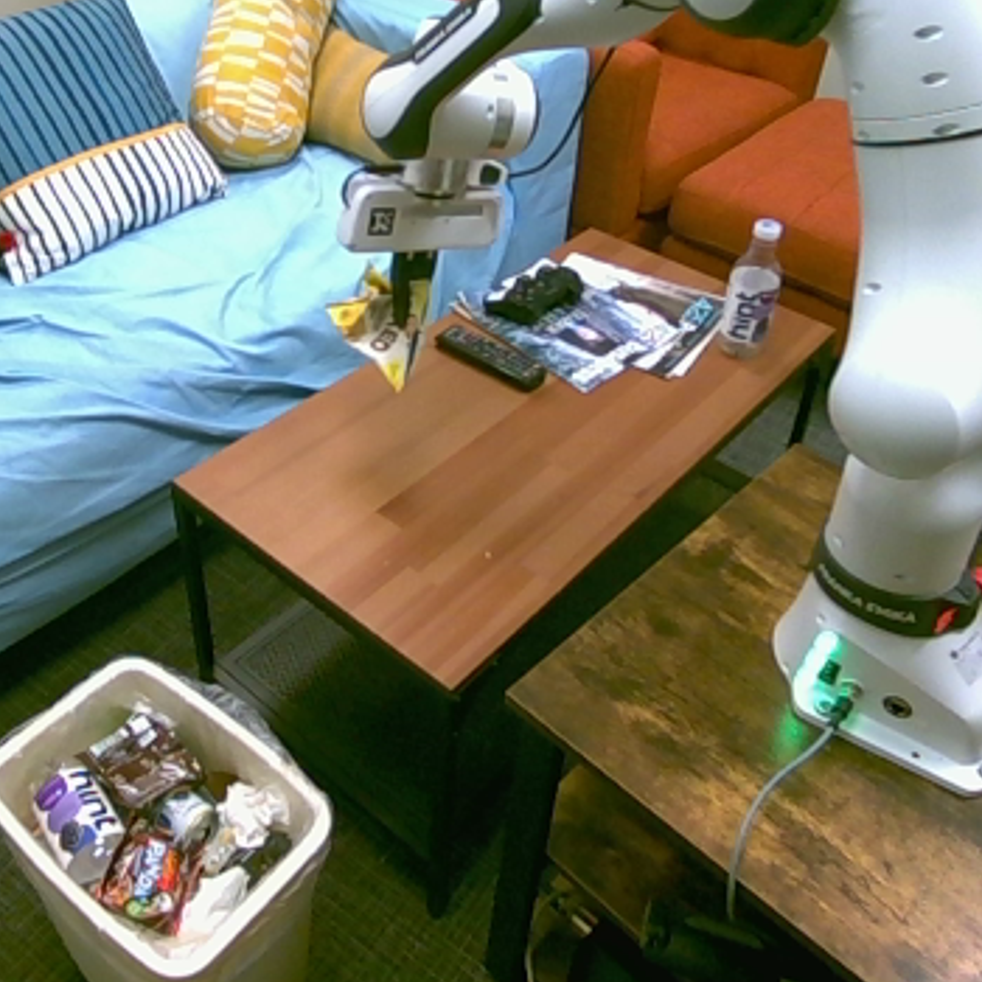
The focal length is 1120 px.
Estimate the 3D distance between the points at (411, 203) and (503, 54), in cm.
28.1
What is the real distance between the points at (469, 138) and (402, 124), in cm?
7.5
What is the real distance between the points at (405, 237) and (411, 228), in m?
0.01
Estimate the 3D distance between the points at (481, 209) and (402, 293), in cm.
13.0
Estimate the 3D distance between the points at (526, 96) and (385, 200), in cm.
19.2
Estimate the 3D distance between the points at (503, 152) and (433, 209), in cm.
14.4
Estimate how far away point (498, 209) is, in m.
1.26
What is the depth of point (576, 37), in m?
0.93
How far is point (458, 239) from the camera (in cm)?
126.1
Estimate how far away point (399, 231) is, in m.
1.21
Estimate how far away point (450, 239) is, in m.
1.25
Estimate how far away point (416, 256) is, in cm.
125.0
